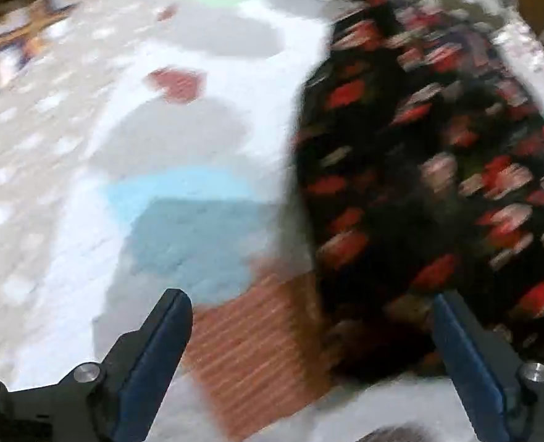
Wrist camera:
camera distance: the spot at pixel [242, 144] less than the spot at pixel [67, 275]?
Nope
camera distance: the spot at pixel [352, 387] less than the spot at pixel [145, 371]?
Nope
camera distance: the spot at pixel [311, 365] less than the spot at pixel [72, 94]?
Yep
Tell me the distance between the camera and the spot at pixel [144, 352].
8.5 centimeters
